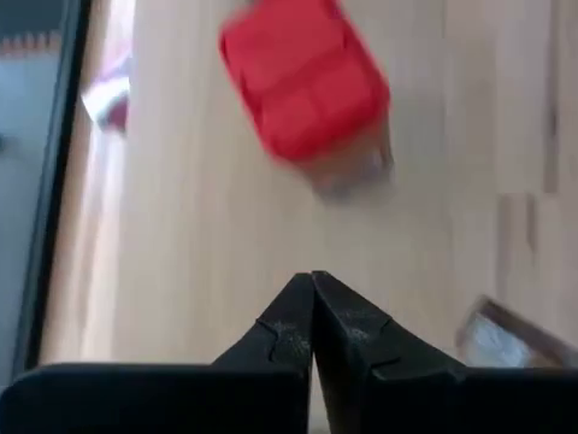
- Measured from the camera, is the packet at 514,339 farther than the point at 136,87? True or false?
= True
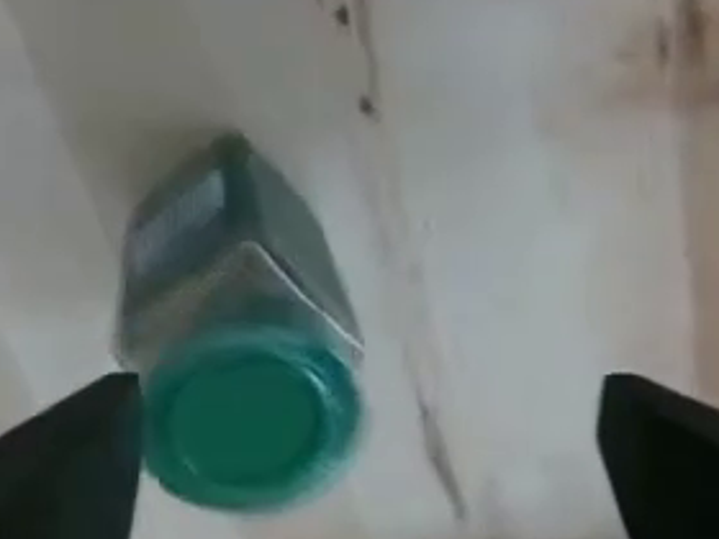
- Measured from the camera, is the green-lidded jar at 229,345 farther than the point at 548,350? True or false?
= False
